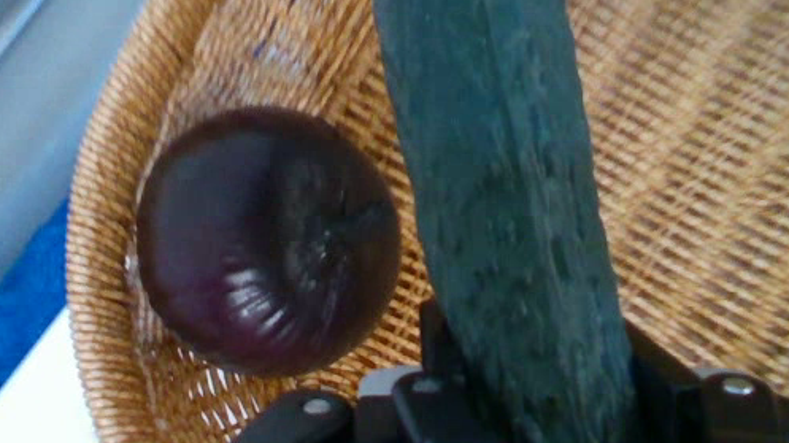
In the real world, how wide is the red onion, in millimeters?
around 77 mm
